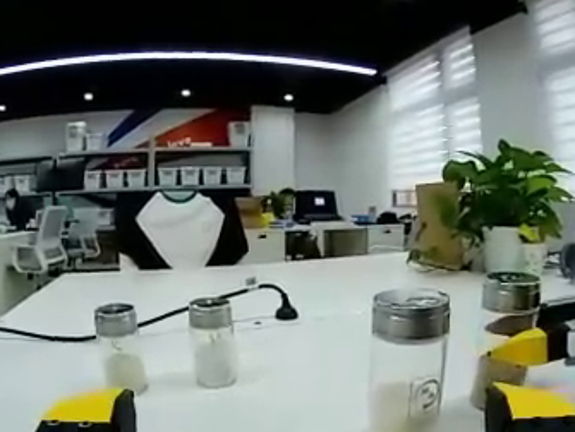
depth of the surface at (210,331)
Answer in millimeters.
Estimated at 335 millimeters.
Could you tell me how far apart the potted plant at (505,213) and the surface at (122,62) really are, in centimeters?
Best guess: 470 centimeters.
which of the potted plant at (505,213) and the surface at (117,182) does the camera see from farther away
The farther one is the surface at (117,182).
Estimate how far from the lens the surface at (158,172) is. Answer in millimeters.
Around 4832 millimeters.
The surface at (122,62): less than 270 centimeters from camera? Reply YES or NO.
NO
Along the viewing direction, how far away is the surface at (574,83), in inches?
Around 70 inches.
